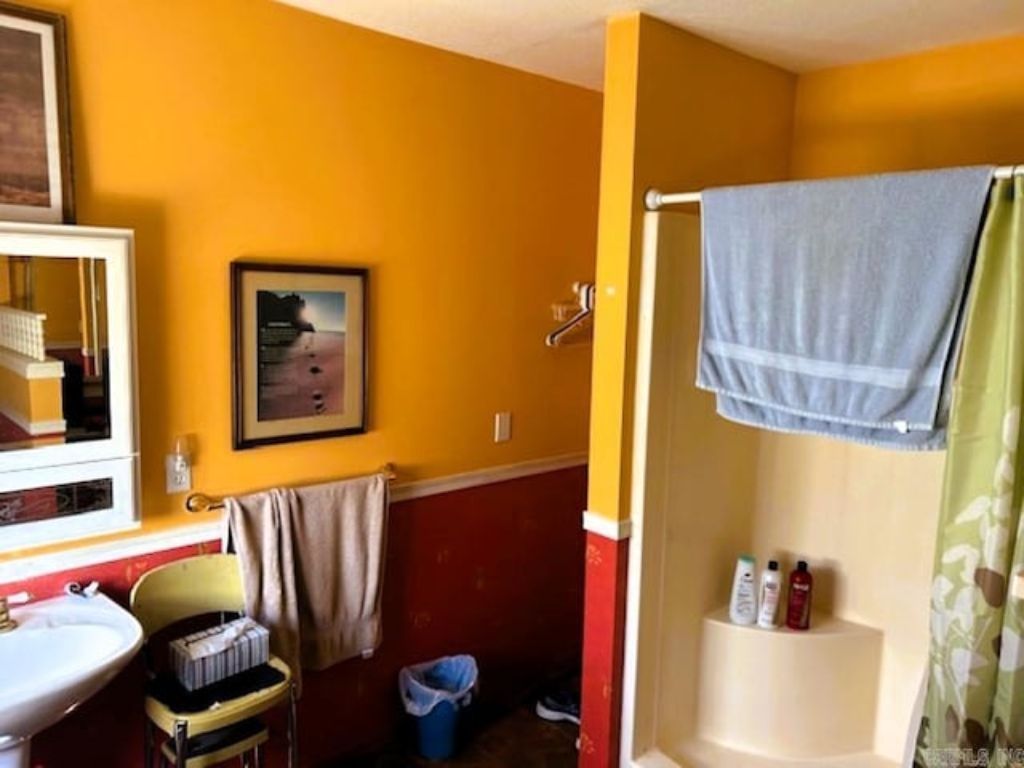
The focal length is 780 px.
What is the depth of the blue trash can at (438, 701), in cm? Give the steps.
Edges: (438, 658), (438, 761)
Real span ~ 33.6 cm
Apparent span = 761 - 658 = 103 px
Depth = focal length * real span / apparent span = 780 * 33.6 / 103 = 254.4 cm
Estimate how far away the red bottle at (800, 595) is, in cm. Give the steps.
Edges: (802, 559), (796, 630)
Real span ~ 21.8 cm
Apparent span = sqrt((802 - 796)**2 + (630 - 559)**2) = 71 px
Depth = focal length * real span / apparent span = 780 * 21.8 / 71 = 239.5 cm
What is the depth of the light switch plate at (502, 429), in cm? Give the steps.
Edges: (503, 412), (501, 442)
Real span ~ 11.0 cm
Apparent span = sqrt((503 - 501)**2 + (442 - 412)**2) = 30 px
Depth = focal length * real span / apparent span = 780 * 11.0 / 30 = 286.0 cm
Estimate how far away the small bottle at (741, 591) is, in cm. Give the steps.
Edges: (748, 556), (741, 625)
Real span ~ 21.5 cm
Apparent span = sqrt((748 - 741)**2 + (625 - 556)**2) = 69 px
Depth = focal length * real span / apparent span = 780 * 21.5 / 69 = 243.0 cm
